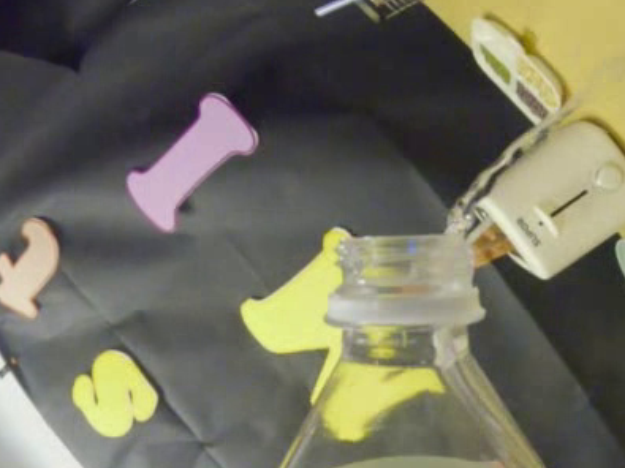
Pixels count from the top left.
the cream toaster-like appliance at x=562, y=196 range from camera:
49 cm
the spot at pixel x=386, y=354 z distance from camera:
10 cm
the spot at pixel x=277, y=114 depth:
88 cm
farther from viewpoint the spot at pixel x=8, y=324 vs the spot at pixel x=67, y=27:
the spot at pixel x=8, y=324
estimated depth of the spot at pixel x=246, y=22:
89 cm
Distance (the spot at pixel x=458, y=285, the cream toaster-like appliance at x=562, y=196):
46 cm
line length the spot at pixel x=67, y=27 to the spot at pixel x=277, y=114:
54 cm
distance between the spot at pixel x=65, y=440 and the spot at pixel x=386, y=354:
135 cm
